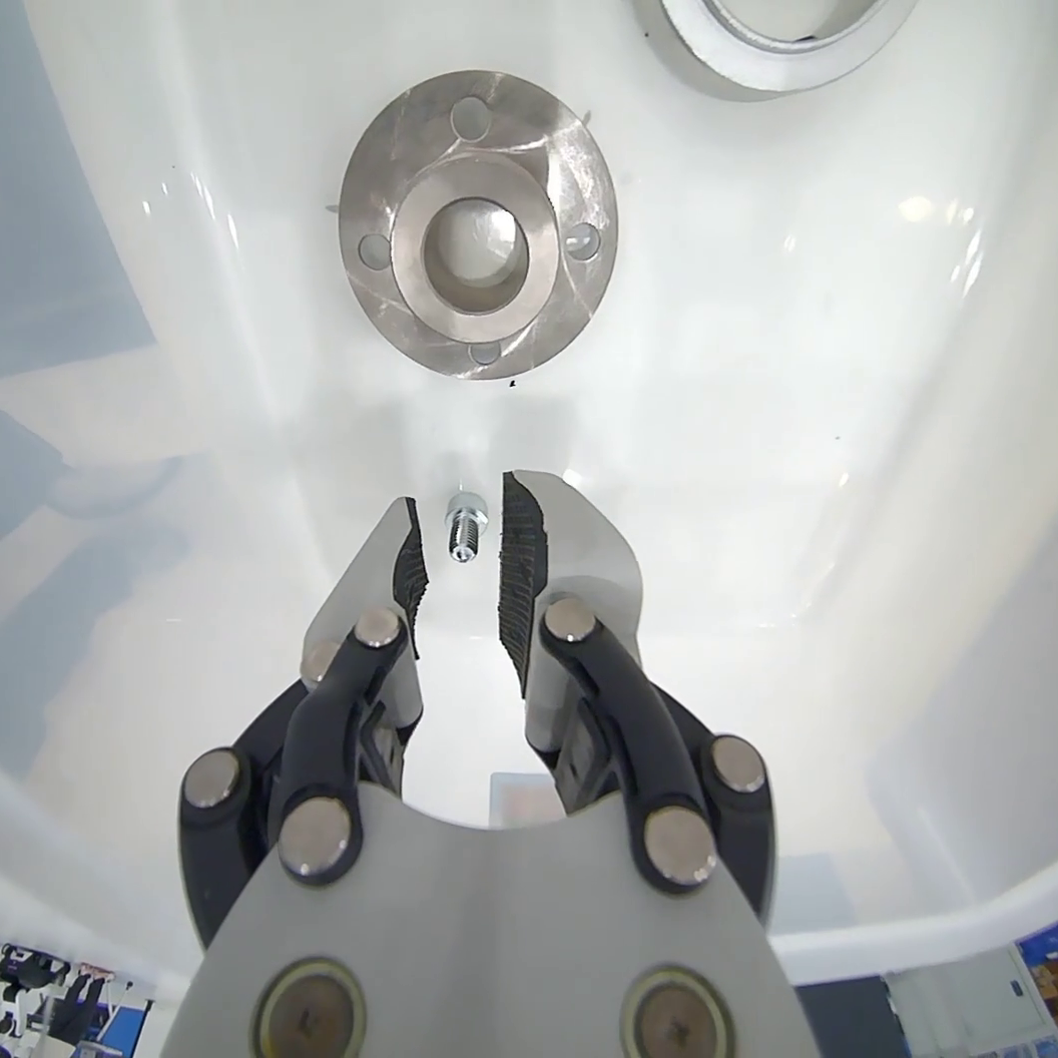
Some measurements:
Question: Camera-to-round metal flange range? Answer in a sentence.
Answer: In camera coordinates, the round metal flange has a depth of 10.3 cm.

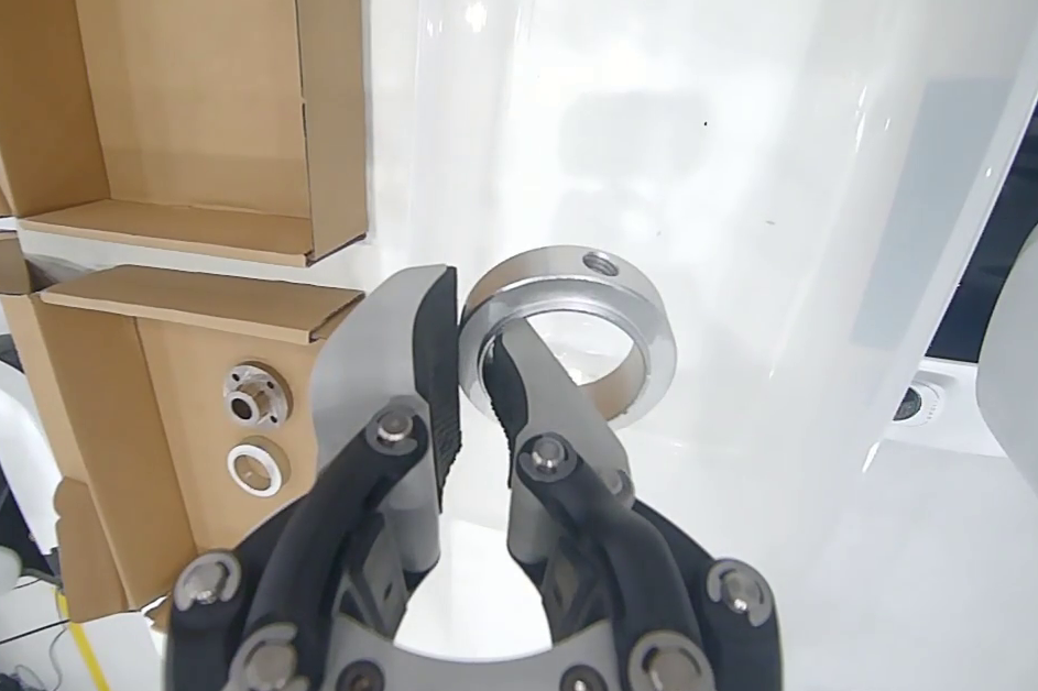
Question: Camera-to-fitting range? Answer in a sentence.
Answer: In camera coordinates, the fitting has a depth of 38.5 cm.

